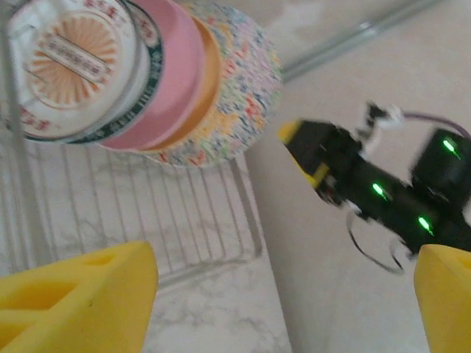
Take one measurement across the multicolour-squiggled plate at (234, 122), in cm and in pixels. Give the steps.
True size ≈ 23.7 cm
Edge pixels: (203, 165), (243, 13)
Apparent size = √((243 - 203)² + (165 - 13)²) = 157 px
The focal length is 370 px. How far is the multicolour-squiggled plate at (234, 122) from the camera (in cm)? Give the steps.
Distance = focal length · true size / apparent size = 370 · 23.7 / 157 = 55.9 cm
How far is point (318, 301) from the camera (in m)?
0.754
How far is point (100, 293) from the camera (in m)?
0.069
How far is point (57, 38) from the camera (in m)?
0.400
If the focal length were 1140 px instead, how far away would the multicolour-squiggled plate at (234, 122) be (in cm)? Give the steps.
Distance = focal length · true size / apparent size = 1140 · 23.7 / 157 = 172.1 cm
